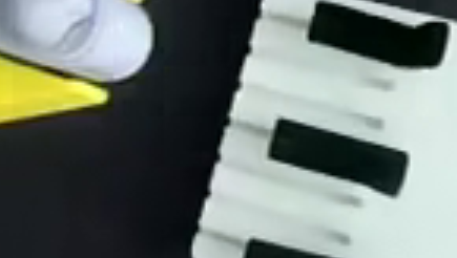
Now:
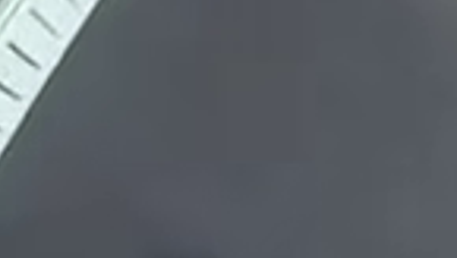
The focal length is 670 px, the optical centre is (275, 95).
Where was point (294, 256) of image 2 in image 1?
out of view
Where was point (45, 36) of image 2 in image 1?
out of view
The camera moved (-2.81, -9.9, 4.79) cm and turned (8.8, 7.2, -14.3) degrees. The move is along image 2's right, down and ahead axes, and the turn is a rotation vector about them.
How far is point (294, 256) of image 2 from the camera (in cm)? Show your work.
Match in image 1: out of view, so can't triangulate
Depth: about 31.5 cm
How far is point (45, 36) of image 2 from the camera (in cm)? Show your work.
Match in image 1: out of view, so can't triangulate
Depth: about 33.7 cm
